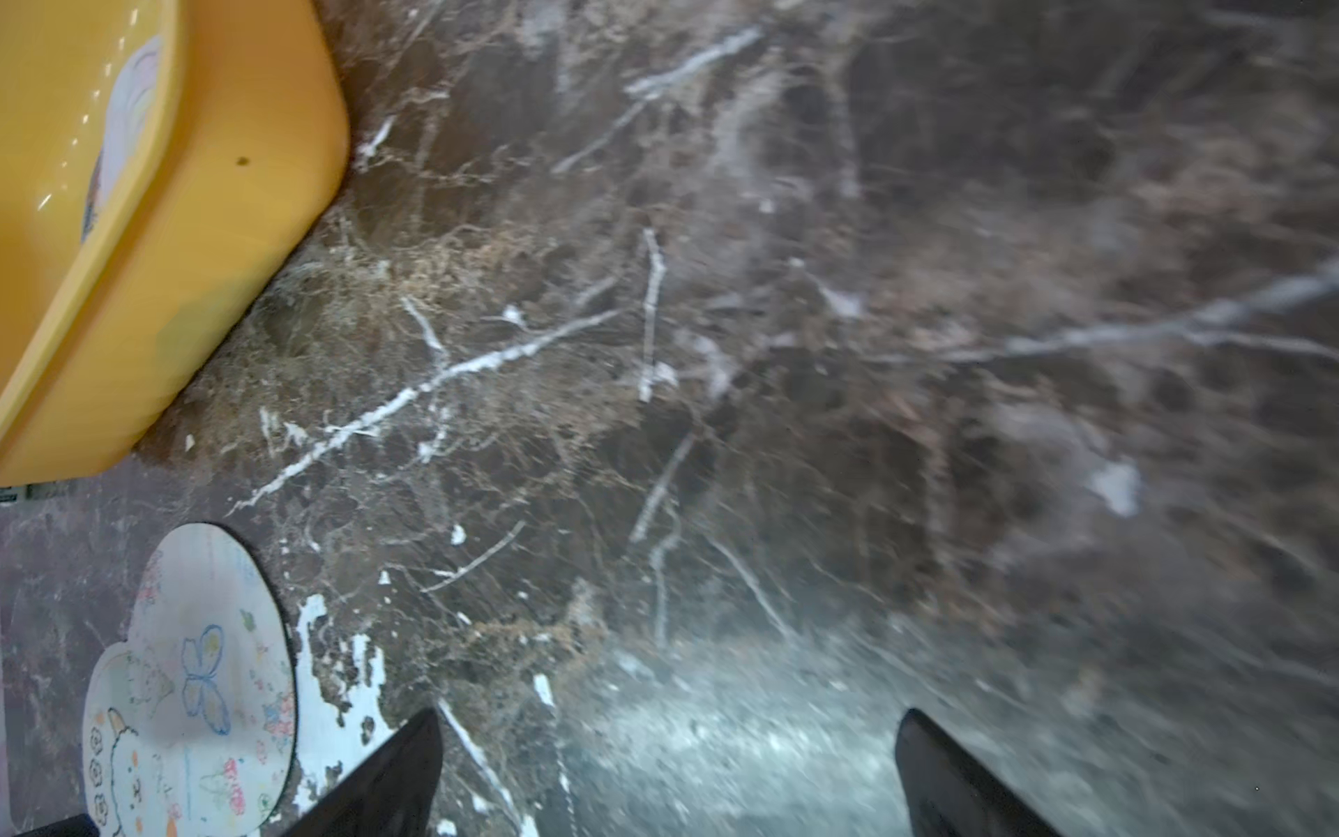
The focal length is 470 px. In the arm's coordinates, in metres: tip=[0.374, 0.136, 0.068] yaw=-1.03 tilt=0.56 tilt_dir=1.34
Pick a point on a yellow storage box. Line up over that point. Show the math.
Yellow storage box: at (174, 137)
Going straight down, the gripper lands at: (744, 574)
Gap right in the picture: about -0.190 m
Gap up in the picture: about 0.135 m
Picture right, in the arm's axes = (cos(yaw), sin(yaw)) = (cos(-1.03), sin(-1.03)) = (0.515, -0.857)
Picture up, in the arm's axes = (-sin(yaw), cos(yaw)) = (0.857, 0.515)
Move = gap right * picture right + gap up * picture up = -0.190 * (0.515, -0.857) + 0.135 * (0.857, 0.515) = (0.018, 0.232) m
New position = tip + move = (0.374, 0.136) + (0.018, 0.232) = (0.392, 0.368) m
Distance to move = sqrt(0.018^2 + 0.232^2) = 0.233 m
Lined up already (within 0.02 m)? 0.233 >= 0.02, so no
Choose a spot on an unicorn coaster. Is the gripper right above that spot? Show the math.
Unicorn coaster: at (188, 704)
Going straight down, the gripper lands at: (744, 574)
Gap right in the picture: about -0.339 m
Gap up in the picture: about -0.129 m
Picture right, in the arm's axes = (cos(yaw), sin(yaw)) = (cos(-1.03), sin(-1.03)) = (0.515, -0.857)
Picture up, in the arm's axes = (-sin(yaw), cos(yaw)) = (0.857, 0.515)
Move = gap right * picture right + gap up * picture up = -0.339 * (0.515, -0.857) + (-0.129) * (0.857, 0.515) = (-0.285, 0.224) m
New position = tip + move = (0.374, 0.136) + (-0.285, 0.224) = (0.089, 0.360) m
Distance to move = sqrt((-0.285)^2 + 0.224^2) = 0.362 m
Lined up (within 0.02 m)? 0.362 >= 0.02, so no
